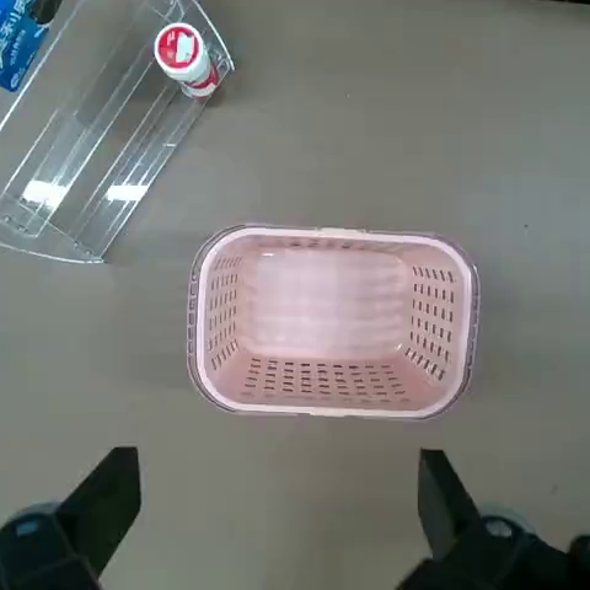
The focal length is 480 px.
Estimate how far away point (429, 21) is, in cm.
62.6
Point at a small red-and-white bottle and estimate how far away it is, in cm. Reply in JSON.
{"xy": [188, 60], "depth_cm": 51.2}
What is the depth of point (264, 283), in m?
0.658
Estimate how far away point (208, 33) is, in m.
0.588
